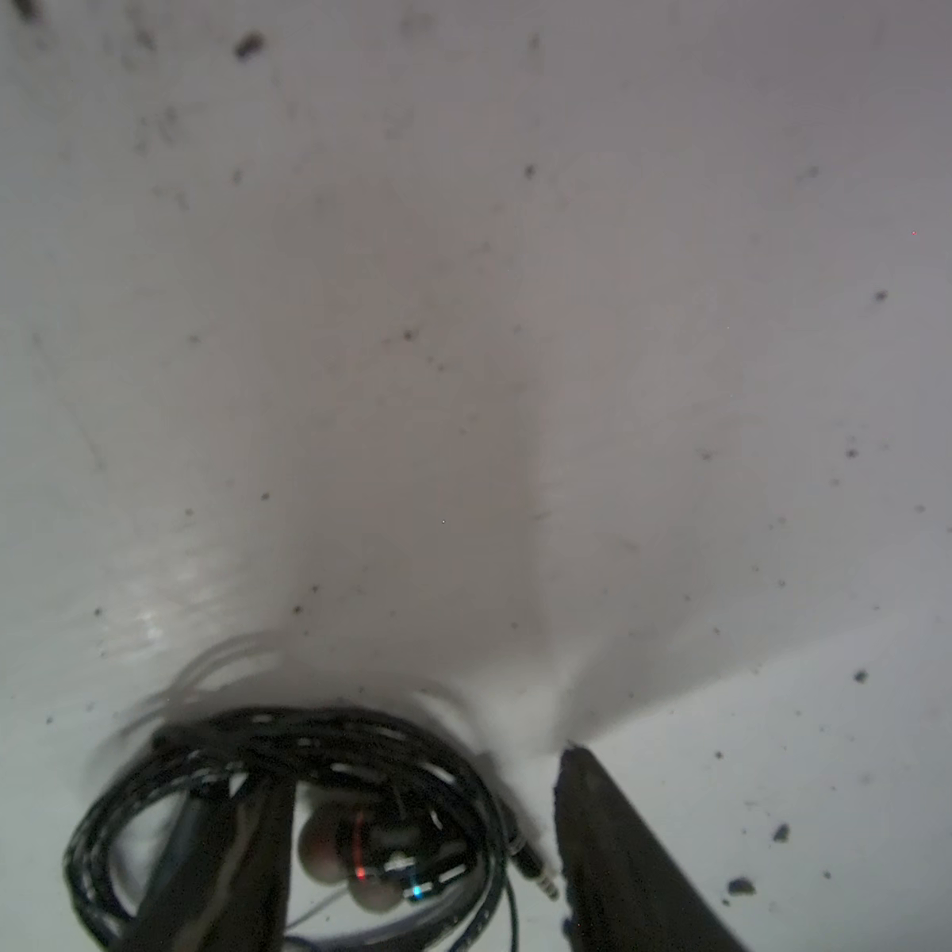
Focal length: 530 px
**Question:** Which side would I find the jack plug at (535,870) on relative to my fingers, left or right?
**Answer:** right

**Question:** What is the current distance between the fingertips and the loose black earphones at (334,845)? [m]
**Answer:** about 0.018 m

